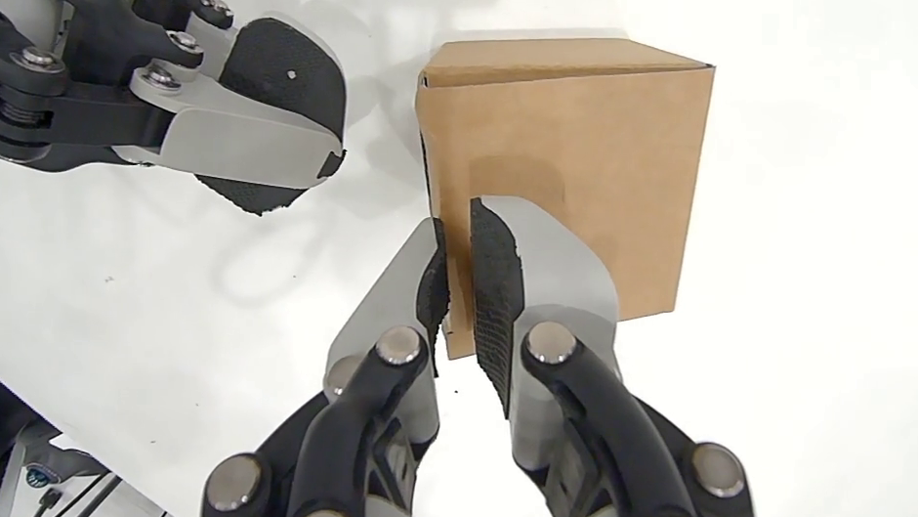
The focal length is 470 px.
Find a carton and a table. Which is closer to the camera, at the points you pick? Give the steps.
Carton: pixel (585, 162), depth ≈ 12.7 cm
Table: pixel (832, 24), depth ≈ 19.8 cm
Depths: 12.7 < 19.8
Closer: carton
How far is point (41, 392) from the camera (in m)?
0.271
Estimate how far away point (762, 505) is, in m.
0.345
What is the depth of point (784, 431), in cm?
31.0
